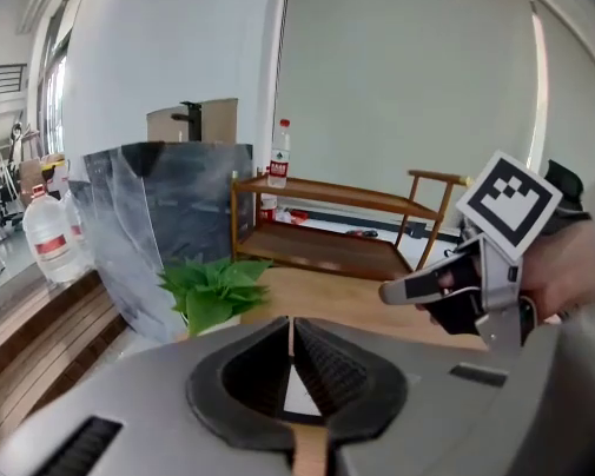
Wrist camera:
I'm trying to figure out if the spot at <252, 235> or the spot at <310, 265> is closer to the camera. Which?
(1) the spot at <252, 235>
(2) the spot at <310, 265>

(2)

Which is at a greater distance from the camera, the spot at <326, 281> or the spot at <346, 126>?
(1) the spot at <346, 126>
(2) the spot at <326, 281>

(1)

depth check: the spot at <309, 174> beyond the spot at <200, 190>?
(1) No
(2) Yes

(2)

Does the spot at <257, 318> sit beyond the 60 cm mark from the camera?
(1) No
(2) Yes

(1)

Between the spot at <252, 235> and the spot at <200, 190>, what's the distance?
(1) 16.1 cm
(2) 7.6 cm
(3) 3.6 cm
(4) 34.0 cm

(4)

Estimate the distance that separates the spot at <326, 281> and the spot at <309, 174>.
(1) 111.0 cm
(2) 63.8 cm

(2)

